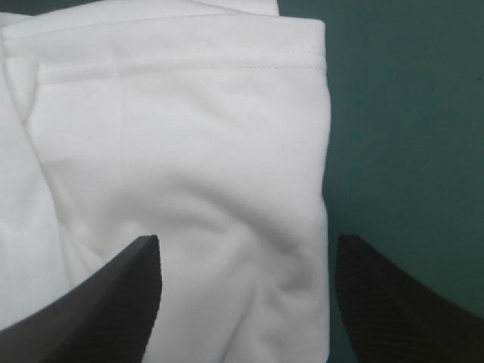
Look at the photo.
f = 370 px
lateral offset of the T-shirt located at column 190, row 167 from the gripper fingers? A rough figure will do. 3 centimetres to the left
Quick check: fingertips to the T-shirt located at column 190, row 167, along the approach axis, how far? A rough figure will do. approx. 7 centimetres
